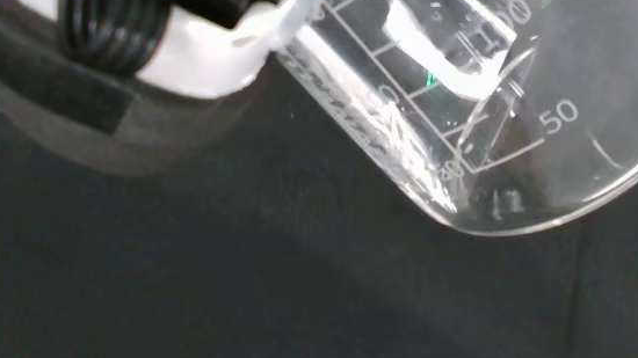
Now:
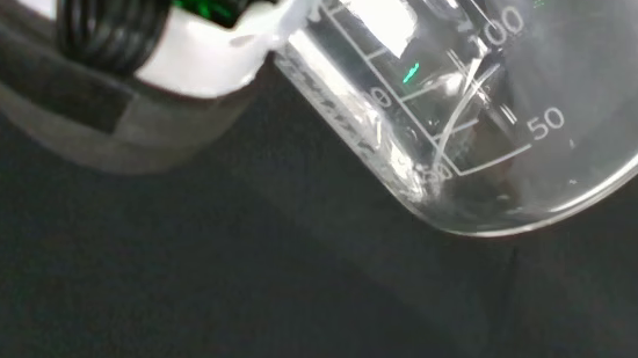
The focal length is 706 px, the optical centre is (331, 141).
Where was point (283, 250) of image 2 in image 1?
[315, 291]
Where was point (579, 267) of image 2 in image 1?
out of view
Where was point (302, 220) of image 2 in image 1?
[333, 258]
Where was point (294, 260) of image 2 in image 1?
[327, 301]
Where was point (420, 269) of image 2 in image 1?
[470, 304]
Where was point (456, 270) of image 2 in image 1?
[511, 304]
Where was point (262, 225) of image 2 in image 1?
[290, 265]
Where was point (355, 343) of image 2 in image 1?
out of view
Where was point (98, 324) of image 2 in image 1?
out of view
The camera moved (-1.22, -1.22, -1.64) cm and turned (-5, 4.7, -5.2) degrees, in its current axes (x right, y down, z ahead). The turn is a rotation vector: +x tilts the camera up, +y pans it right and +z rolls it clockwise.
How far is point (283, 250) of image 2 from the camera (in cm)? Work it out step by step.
In image 1: (315, 291)
Lens distortion: small
With the camera's turn undone = (315, 291) rotated by (5, -4.7, 5.2) degrees = (247, 224)
Disparity in x = 247 − 283 = -36 px
Pixels from centre = 247 − 331 = -84 px
Depth = (focal length × move right − pixels from centre × move ahead) / disparity = (706 × (-1.22) − (-84) × (-1.64)) / (-36) = (-861.32 − 137.76) / (-36) = -999.08 / (-36) = 27.8 cm
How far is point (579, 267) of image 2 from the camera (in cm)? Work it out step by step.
In image 1: out of view, so can't triangulate
Depth ≈ 39.0 cm
